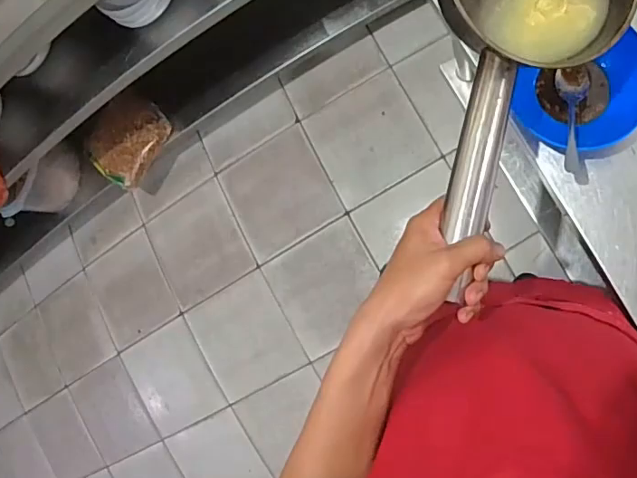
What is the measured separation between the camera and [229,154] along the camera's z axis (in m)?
1.681

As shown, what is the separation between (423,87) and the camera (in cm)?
148.5

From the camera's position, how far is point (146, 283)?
1729mm

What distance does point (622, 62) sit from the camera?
515mm

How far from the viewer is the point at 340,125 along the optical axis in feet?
5.069

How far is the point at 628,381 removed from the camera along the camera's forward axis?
335mm

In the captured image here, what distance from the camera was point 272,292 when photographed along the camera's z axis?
1.600m

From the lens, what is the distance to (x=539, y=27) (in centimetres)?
46.6

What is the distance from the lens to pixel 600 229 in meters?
0.553
